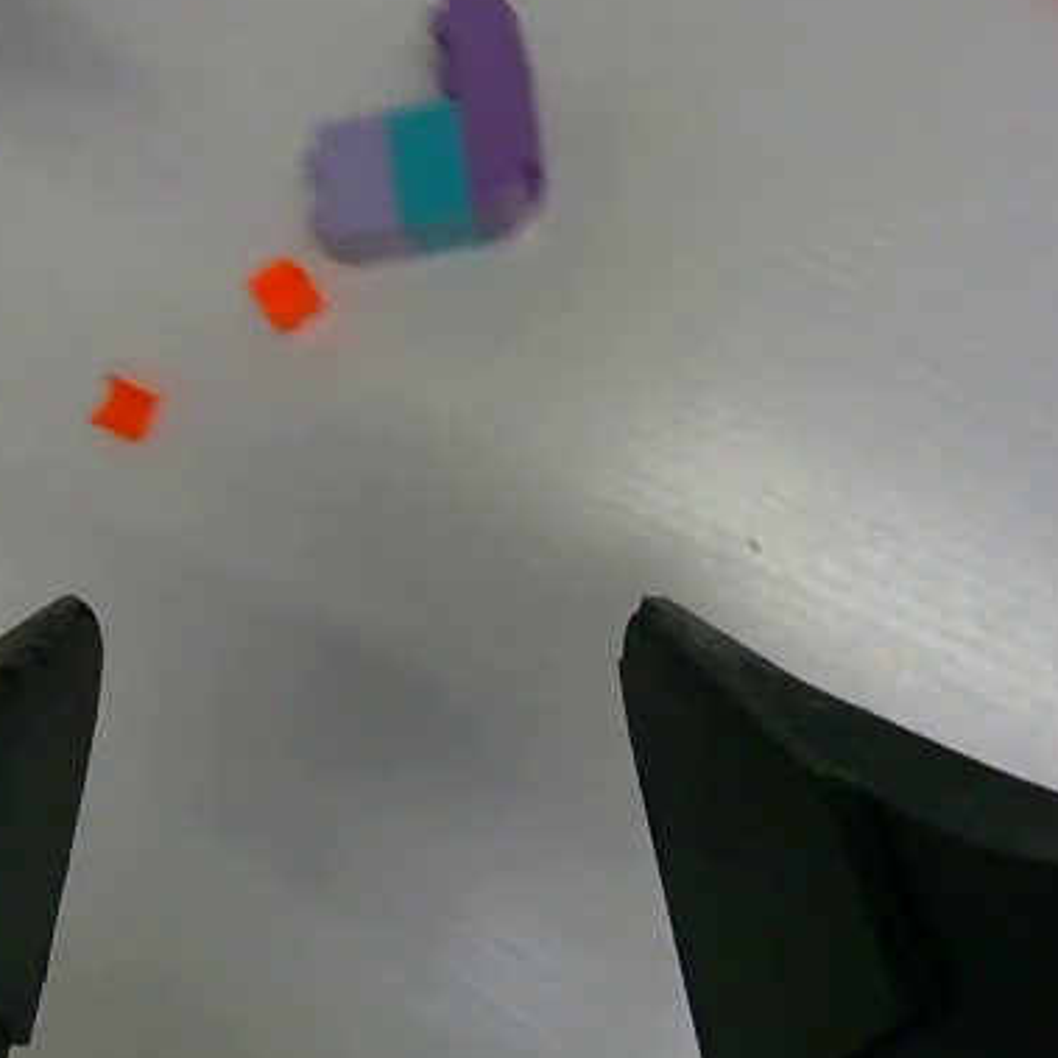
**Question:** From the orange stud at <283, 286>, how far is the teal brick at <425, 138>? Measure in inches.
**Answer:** approximately 2.3 inches

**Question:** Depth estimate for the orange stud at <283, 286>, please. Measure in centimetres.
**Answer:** approximately 30.7 centimetres

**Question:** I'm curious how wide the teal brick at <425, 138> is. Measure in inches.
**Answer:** approximately 0.7 inches

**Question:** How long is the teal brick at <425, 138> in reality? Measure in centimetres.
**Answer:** approximately 3.7 centimetres

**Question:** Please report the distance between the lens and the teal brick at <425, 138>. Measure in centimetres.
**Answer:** approximately 28.3 centimetres

